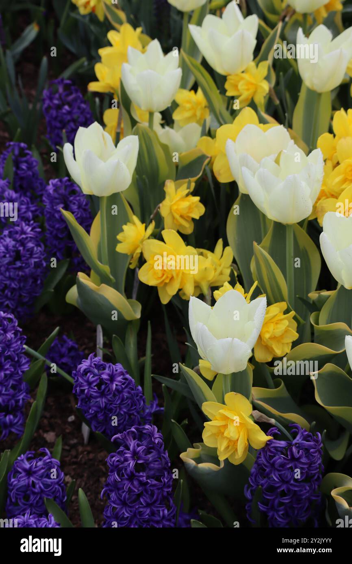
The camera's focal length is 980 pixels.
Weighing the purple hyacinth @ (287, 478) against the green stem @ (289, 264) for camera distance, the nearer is the purple hyacinth.
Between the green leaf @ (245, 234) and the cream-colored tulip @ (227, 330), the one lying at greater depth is the green leaf.
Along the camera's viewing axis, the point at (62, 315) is 1.5 m out.
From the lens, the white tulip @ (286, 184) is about 1.1 m away.
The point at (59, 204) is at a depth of 1.4 m.
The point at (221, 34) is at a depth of 1.3 m.
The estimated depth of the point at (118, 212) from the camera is 1.3 m.
